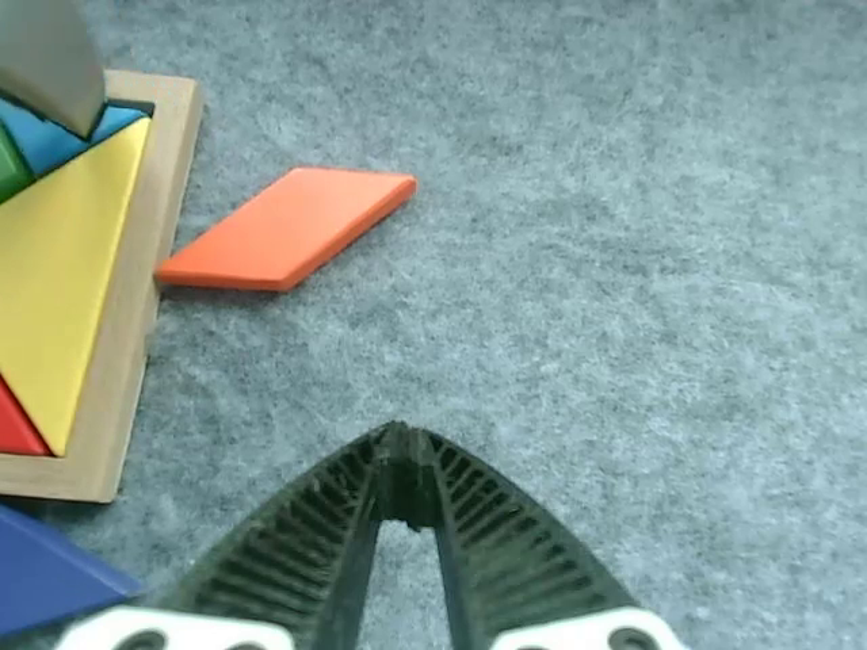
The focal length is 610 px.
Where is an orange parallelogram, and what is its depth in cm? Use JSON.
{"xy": [285, 228], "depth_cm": 16.8}
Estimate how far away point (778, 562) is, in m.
0.156
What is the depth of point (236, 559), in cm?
8.5
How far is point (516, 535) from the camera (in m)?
0.093
